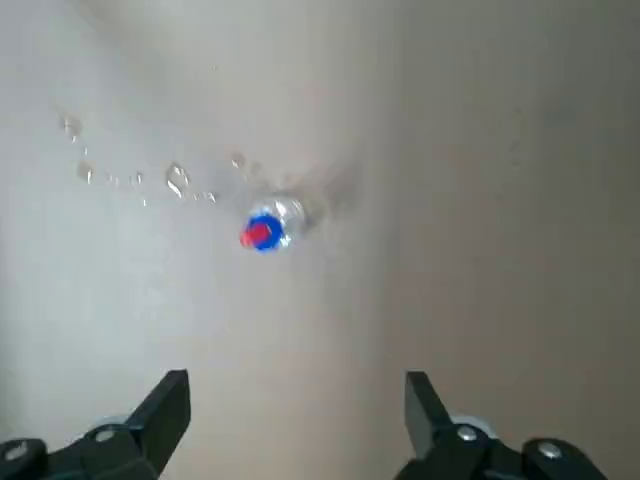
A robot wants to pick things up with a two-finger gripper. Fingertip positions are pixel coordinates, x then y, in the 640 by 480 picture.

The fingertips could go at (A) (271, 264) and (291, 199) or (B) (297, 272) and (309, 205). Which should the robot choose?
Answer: A

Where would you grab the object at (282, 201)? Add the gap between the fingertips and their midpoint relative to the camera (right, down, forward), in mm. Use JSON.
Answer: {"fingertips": [[254, 199], [289, 250]], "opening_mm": 61, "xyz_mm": [-49, -16, 387]}

